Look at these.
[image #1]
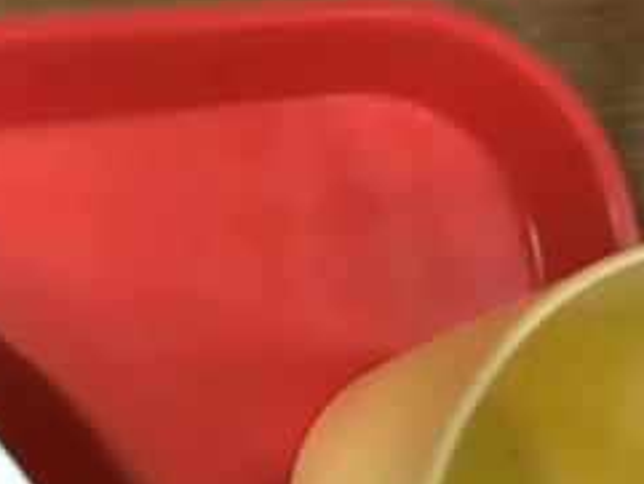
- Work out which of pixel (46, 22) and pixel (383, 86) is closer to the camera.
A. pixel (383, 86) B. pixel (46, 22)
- B. pixel (46, 22)
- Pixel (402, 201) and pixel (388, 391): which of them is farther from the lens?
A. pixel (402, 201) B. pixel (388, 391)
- A. pixel (402, 201)
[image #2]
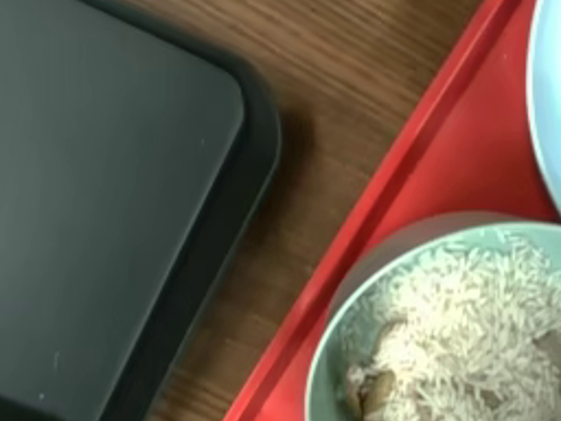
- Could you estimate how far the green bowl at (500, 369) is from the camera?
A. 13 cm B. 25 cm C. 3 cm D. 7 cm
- B. 25 cm
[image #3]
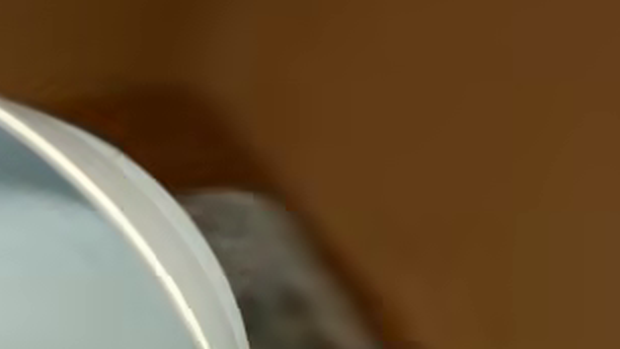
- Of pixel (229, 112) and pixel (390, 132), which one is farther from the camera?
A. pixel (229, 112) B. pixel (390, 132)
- A. pixel (229, 112)
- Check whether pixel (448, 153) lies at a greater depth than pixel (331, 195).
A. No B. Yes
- A. No
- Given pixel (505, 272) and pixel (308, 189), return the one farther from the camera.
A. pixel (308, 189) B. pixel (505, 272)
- A. pixel (308, 189)
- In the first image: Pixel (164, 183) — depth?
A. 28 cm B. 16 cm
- B. 16 cm
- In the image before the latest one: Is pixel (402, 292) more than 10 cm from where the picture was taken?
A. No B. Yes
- B. Yes
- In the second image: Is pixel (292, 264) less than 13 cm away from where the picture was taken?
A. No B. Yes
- A. No
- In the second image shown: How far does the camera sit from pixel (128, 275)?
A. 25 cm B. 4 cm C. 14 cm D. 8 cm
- A. 25 cm
